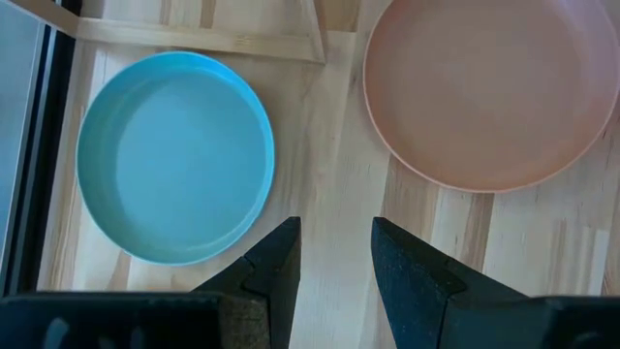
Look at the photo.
In this image, the blue plate seen at x=175, y=156 sits on the gripper's left.
In this image, the tan-pink plate seen at x=491, y=72 sits on the gripper's right.
